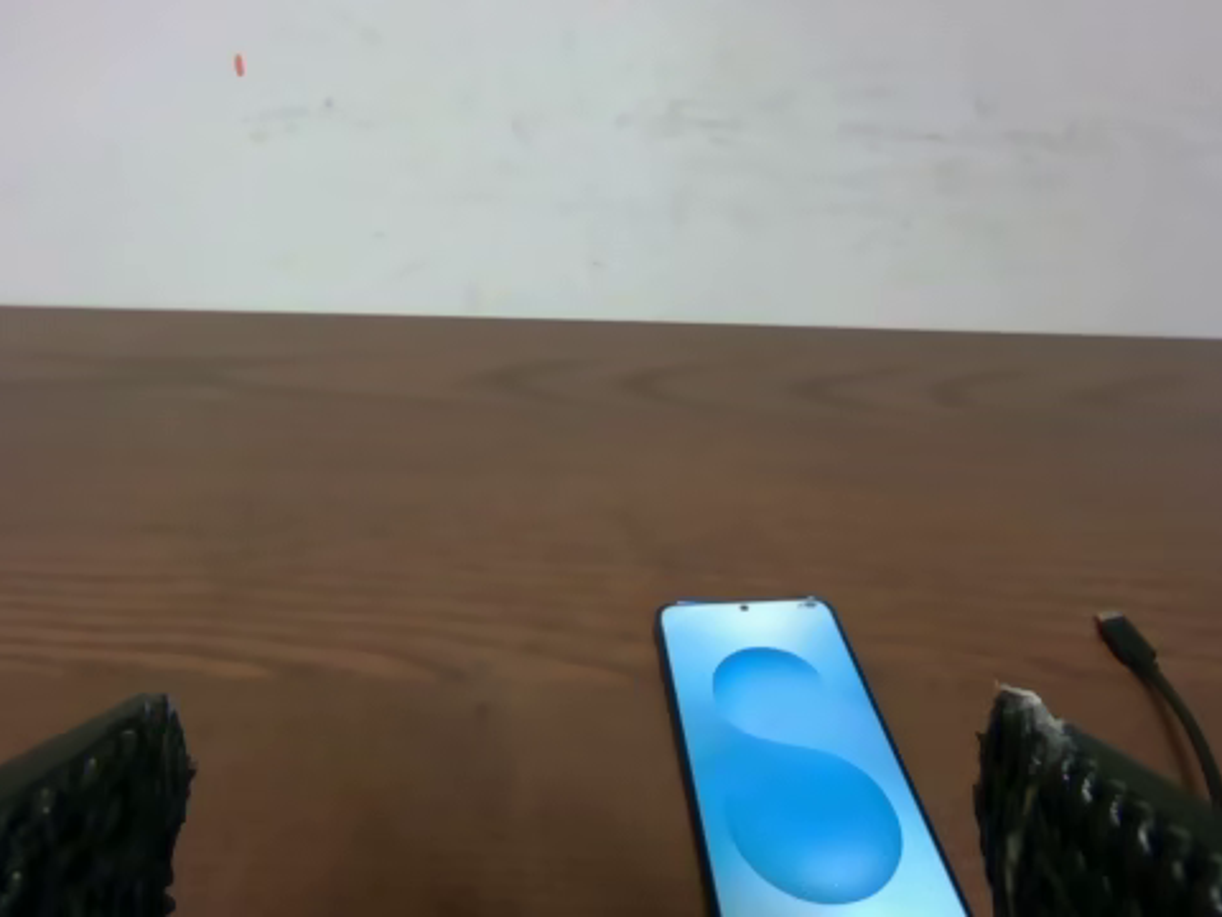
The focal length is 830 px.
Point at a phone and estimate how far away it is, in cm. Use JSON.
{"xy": [815, 841], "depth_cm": 25.7}
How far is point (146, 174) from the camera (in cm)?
53.1
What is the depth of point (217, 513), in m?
0.39
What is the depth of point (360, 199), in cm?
54.3
